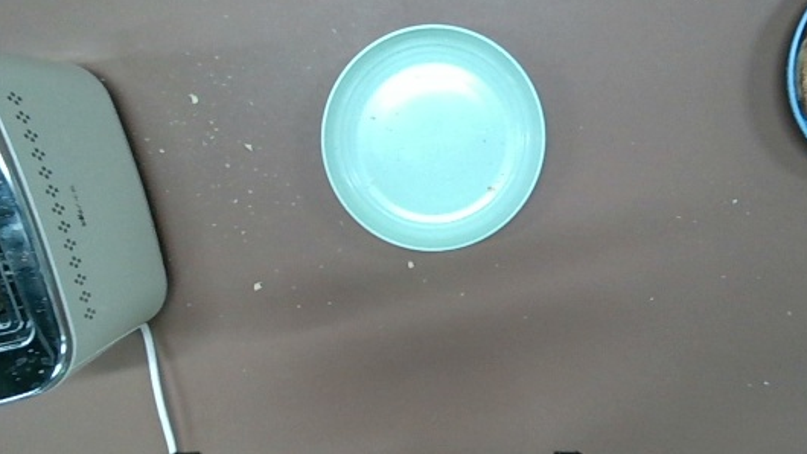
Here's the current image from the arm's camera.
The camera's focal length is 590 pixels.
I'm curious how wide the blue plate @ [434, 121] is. roughly 19.9 cm
